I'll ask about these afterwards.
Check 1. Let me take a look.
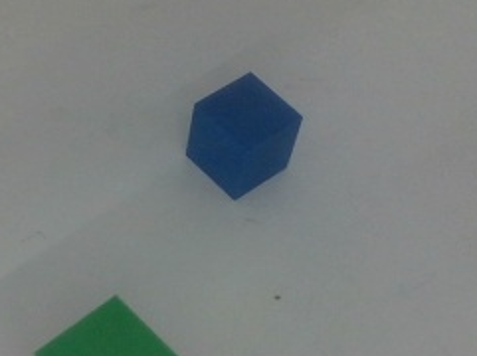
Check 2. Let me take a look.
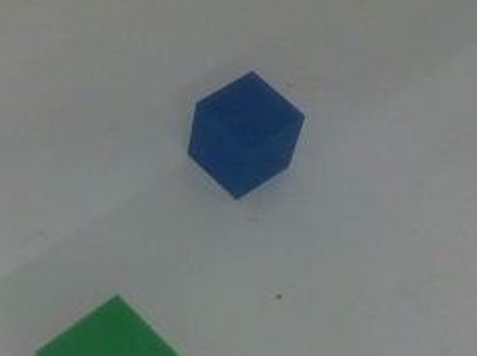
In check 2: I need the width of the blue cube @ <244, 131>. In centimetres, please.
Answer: About 7.2 centimetres.
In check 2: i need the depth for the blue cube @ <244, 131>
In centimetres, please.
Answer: About 57.2 centimetres.
